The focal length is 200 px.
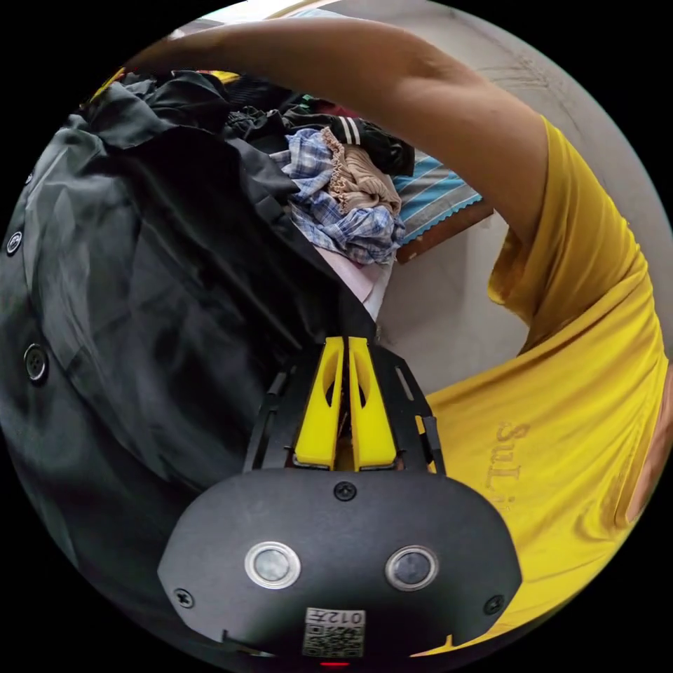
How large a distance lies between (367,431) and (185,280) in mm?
176

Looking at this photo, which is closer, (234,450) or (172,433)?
(172,433)

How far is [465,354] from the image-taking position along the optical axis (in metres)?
1.961

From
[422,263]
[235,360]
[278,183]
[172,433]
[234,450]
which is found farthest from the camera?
[422,263]

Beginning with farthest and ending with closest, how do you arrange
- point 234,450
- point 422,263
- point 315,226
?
point 422,263 → point 315,226 → point 234,450

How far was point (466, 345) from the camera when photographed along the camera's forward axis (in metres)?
1.906

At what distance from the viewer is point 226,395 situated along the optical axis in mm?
129

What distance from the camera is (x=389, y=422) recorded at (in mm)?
72

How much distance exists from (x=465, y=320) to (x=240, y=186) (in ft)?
6.971

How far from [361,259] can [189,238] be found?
16.31 inches

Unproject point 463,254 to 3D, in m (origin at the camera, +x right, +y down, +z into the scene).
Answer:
(1.101, -0.764, 1.442)

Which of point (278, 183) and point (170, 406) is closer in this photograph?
point (170, 406)

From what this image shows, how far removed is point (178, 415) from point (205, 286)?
10.9 cm

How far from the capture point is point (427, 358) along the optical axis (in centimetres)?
215.3

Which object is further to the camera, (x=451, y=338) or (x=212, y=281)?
(x=451, y=338)

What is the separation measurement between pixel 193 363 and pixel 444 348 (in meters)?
2.280

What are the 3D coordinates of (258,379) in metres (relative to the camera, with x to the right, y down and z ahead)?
(-0.067, 0.032, 0.154)

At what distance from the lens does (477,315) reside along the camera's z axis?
1696mm

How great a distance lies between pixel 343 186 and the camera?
0.354m

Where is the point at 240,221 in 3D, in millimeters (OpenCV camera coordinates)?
(-110, -132, 178)

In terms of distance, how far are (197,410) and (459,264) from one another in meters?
1.969

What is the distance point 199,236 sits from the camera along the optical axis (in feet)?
0.475

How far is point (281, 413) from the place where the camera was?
74mm
